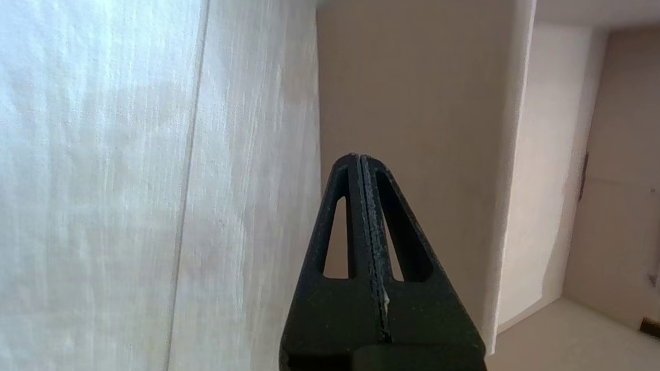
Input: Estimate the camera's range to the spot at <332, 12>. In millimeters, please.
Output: 216mm
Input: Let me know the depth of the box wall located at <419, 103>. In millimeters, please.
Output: 181mm
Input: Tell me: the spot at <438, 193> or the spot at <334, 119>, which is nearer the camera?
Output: the spot at <438, 193>
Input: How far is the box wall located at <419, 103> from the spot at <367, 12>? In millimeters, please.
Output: 59mm
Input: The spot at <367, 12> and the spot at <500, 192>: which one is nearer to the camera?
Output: the spot at <500, 192>
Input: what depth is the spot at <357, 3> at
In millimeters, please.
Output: 202mm
